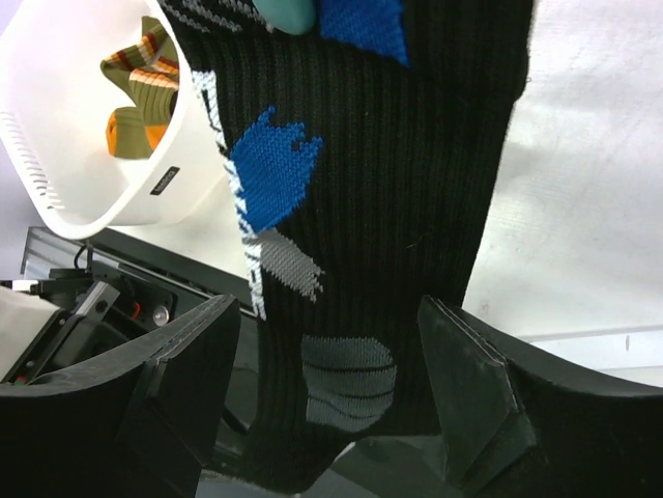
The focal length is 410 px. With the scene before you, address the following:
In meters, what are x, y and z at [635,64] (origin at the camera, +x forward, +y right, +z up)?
(0.358, 0.272, 0.162)

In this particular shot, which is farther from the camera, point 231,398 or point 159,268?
point 159,268

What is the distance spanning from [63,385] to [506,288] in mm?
398

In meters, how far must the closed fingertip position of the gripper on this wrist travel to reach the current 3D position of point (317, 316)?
0.009

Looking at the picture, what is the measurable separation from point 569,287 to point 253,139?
35.7cm

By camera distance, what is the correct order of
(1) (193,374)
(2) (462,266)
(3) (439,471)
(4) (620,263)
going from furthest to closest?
1. (3) (439,471)
2. (4) (620,263)
3. (2) (462,266)
4. (1) (193,374)

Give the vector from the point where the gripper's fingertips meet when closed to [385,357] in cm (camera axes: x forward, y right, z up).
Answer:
(1.4, 2.6, -2.5)

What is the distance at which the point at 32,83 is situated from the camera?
1.897 ft

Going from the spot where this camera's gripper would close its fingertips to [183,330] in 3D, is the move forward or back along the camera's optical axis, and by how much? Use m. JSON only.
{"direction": "back", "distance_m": 0.046}

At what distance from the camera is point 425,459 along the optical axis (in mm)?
427

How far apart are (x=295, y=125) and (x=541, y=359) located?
9.1 centimetres

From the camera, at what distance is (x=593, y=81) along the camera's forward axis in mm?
372

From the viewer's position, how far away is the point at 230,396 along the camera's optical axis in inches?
21.37

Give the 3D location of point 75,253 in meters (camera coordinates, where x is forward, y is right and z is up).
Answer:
(0.694, -0.437, -0.010)

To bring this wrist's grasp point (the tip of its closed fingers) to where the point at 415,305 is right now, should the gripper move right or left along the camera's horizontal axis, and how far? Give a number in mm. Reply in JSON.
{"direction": "right", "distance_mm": 35}

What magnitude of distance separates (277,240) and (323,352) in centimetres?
5.2

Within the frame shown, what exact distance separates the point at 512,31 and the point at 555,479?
0.333ft

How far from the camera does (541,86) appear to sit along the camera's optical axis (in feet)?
1.281

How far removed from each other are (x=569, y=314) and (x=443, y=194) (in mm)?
315

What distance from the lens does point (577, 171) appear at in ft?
1.230

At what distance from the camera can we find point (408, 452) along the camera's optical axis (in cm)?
43.5

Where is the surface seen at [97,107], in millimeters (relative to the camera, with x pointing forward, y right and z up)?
(663, -380, 230)

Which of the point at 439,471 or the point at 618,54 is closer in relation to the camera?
the point at 618,54

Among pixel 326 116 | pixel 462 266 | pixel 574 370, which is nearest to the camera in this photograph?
pixel 574 370

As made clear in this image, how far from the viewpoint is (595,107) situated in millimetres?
370

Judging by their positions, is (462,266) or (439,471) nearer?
(462,266)

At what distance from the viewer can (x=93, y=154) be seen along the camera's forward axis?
25.46 inches
